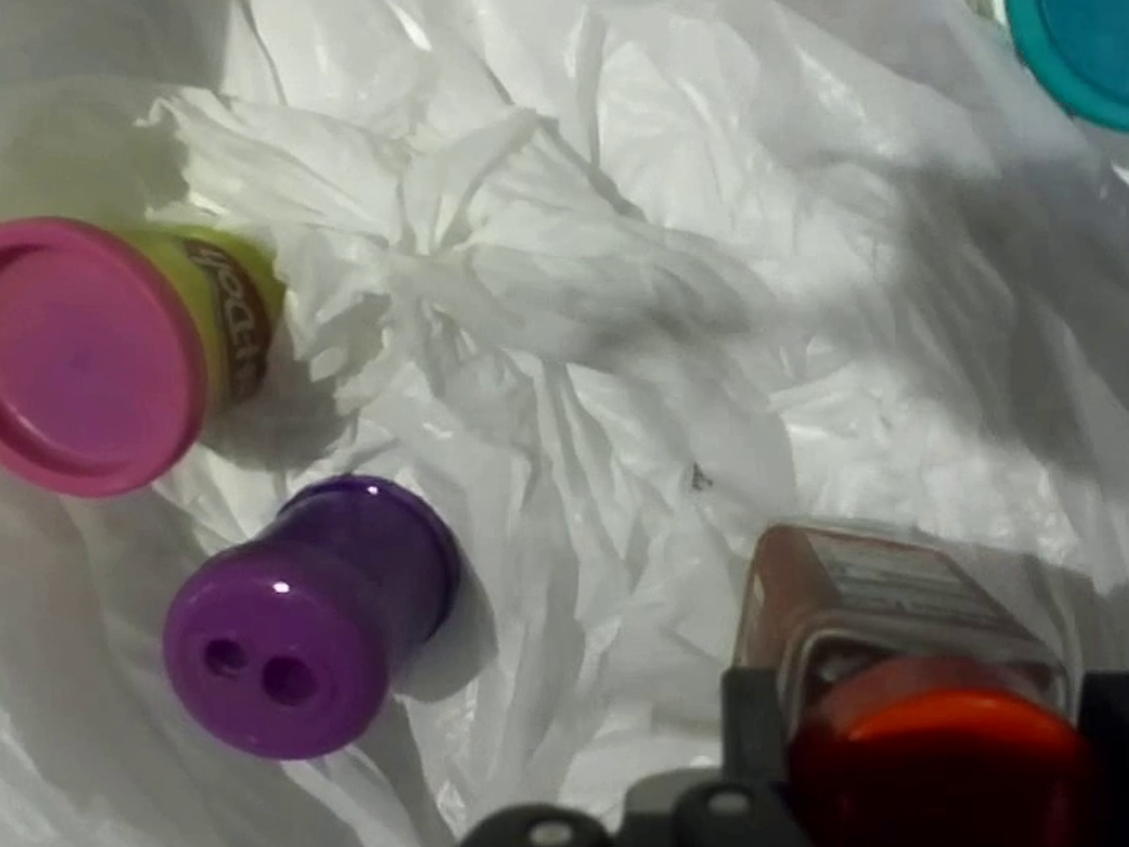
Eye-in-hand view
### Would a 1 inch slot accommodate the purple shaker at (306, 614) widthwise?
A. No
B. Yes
A.

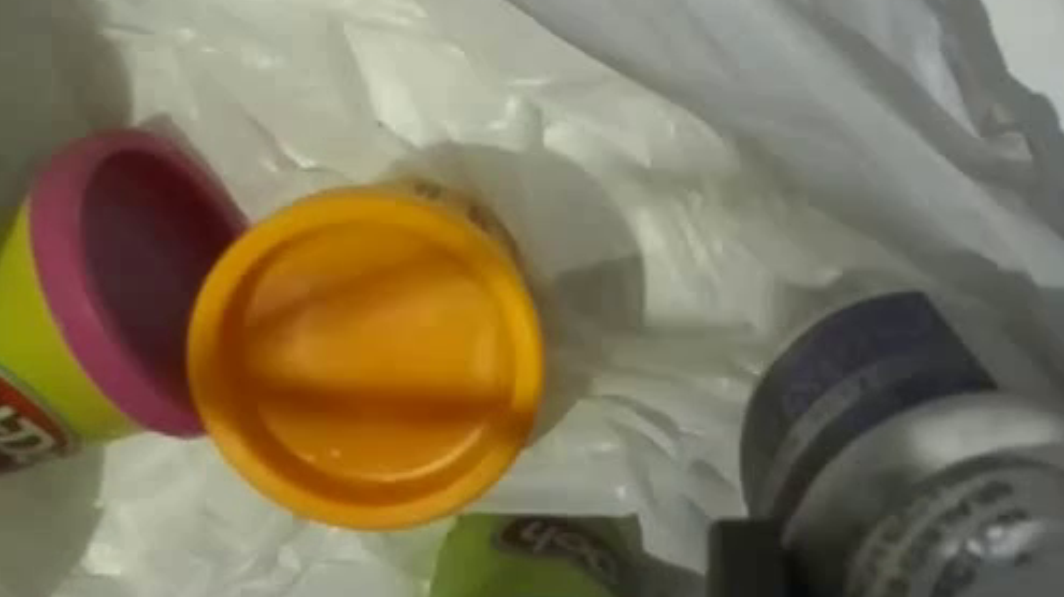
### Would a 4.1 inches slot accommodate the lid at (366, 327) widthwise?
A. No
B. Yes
B.

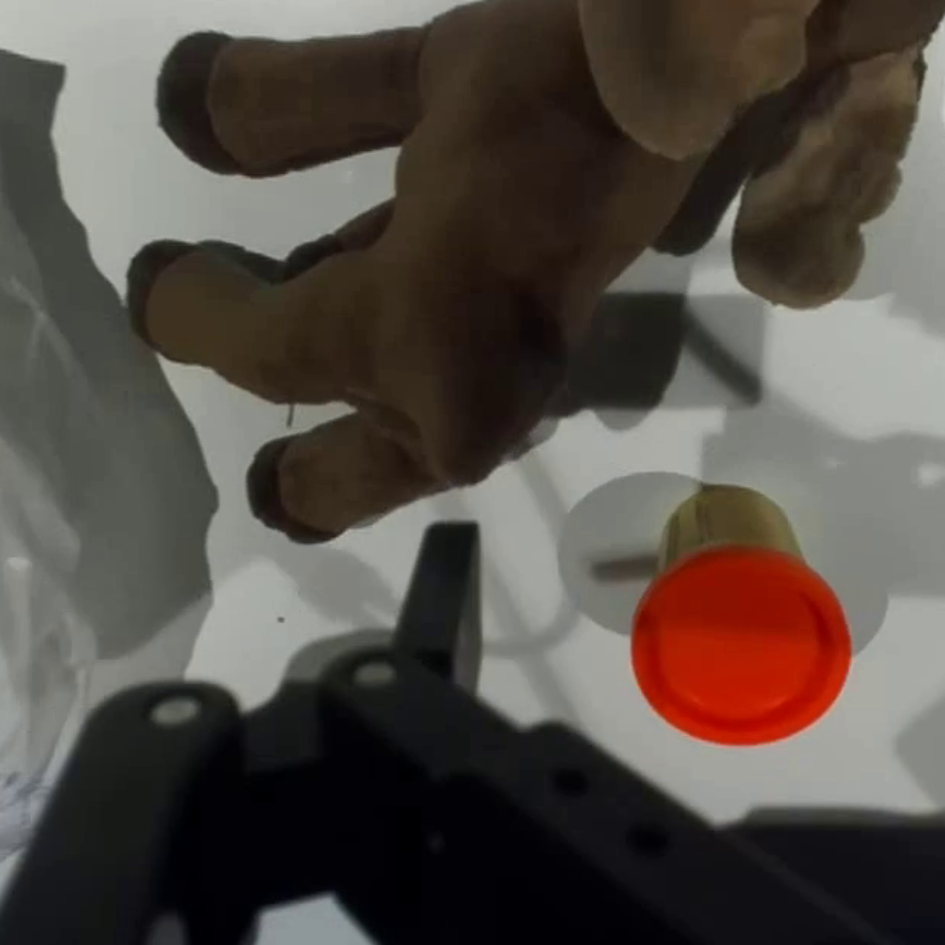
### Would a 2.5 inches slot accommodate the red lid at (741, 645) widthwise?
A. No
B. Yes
B.

